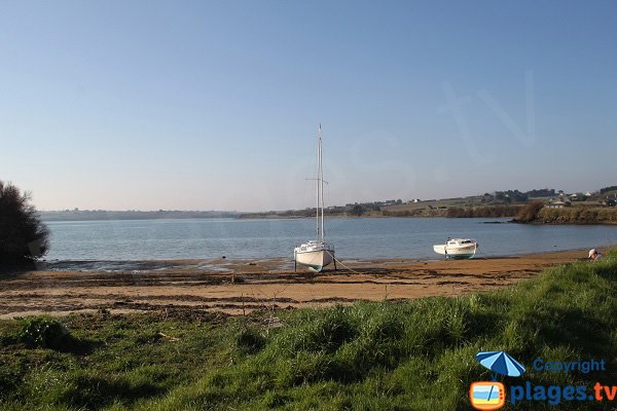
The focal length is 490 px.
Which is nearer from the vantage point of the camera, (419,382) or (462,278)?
(419,382)

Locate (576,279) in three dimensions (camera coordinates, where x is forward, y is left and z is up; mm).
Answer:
(10539, -5710, -1589)

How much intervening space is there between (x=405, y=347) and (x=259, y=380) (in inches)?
80.6

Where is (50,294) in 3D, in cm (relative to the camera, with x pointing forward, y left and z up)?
(2161, 1126, -389)

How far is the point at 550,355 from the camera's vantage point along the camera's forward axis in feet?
21.2

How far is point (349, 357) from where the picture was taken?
6.67 meters

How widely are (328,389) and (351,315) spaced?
2.07m

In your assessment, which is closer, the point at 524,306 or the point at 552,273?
the point at 524,306

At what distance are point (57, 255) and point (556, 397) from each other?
59.7 meters

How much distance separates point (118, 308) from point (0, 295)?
9231 millimetres

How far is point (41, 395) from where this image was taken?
243 inches

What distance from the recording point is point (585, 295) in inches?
354

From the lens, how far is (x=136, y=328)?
34.3ft

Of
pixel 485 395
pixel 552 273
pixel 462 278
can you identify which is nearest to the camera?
pixel 485 395

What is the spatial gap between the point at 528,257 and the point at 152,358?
39.6 metres

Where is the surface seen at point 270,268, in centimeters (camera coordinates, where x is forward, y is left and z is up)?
(3631, 276, -464)

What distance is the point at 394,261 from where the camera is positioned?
136 ft

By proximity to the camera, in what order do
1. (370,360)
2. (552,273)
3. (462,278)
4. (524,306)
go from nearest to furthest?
1. (370,360)
2. (524,306)
3. (552,273)
4. (462,278)

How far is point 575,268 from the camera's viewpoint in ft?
37.0

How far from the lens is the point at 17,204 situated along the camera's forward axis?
1565 inches

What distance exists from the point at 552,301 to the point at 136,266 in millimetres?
36497

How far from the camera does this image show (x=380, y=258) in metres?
44.3

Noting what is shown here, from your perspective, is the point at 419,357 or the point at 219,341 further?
the point at 219,341
